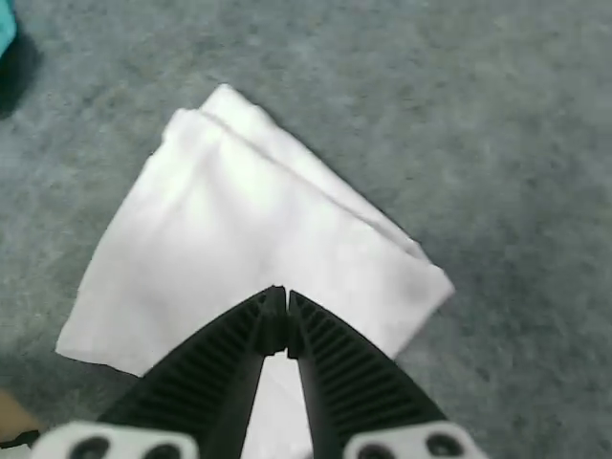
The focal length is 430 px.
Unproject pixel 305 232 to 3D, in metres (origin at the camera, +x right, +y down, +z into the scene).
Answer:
(-0.005, 0.002, 0.231)

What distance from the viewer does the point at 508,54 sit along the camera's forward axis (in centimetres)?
24.0

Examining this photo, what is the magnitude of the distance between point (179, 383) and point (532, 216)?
0.741 feet

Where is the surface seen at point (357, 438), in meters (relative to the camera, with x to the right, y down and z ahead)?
(0.007, 0.036, 0.075)

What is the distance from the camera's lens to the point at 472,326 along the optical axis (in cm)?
25.2

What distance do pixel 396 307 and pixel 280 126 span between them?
12.0cm

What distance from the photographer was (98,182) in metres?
0.235

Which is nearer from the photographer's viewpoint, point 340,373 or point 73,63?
point 340,373

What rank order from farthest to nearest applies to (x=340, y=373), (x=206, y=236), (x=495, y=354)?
(x=495, y=354)
(x=206, y=236)
(x=340, y=373)

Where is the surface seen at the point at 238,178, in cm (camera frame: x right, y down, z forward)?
(-3.9, -2.6, 21.9)

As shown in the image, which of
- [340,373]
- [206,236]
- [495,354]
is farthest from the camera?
[495,354]

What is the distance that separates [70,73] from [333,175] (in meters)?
0.150

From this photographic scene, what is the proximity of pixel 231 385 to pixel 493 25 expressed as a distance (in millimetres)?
237

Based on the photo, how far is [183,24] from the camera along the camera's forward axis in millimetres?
229

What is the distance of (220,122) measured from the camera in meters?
0.223

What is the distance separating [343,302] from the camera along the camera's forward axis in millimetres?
239

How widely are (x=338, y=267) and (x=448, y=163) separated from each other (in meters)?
0.085

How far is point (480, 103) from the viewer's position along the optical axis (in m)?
0.241

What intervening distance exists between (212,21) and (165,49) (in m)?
0.029

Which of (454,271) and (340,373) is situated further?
(454,271)

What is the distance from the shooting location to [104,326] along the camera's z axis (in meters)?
0.234

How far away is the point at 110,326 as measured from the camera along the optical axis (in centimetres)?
23.5

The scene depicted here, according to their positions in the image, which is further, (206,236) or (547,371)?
(547,371)
